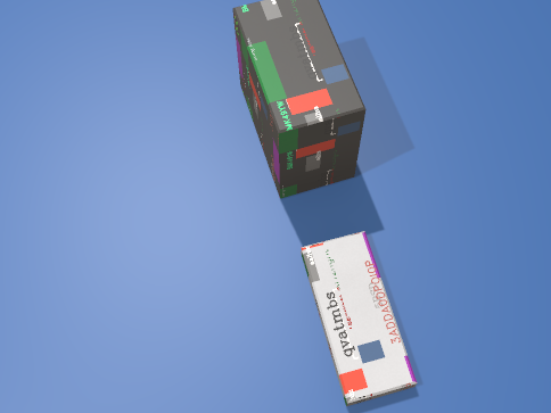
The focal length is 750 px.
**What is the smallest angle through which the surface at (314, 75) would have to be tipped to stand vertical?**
90 degrees

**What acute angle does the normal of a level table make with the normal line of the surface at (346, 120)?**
89 degrees

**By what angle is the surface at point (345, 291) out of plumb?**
90 degrees

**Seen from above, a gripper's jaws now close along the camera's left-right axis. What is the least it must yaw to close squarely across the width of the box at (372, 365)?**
13 degrees

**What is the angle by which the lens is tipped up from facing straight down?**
24 degrees

